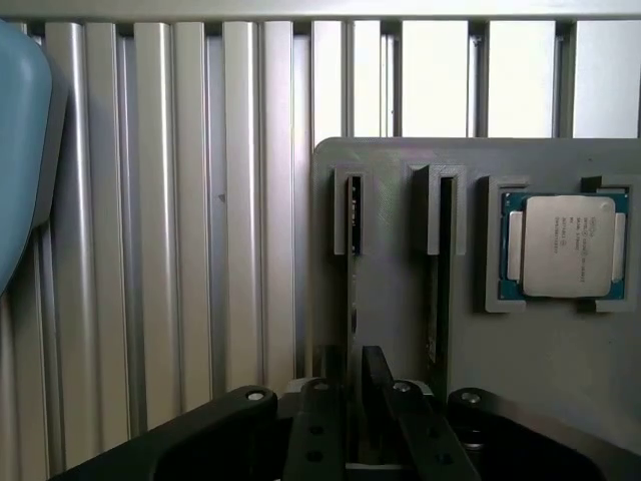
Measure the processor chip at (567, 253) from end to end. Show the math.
Actual size ≈ 4.2 cm
Endpoints: (565, 296), (570, 195)
Size in the image = √((570 - 565)² + (296 - 195)²) = 101 px
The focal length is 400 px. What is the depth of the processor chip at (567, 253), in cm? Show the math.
Distance = focal length × actual size / size in the image = 400 × 4.2 / 101 = 16.6 cm
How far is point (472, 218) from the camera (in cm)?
17.3
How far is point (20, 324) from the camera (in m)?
0.186
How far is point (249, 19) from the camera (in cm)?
17.9
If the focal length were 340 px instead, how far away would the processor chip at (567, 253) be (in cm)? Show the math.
Distance = focal length × actual size / size in the image = 340 × 4.2 / 101 = 14.1 cm
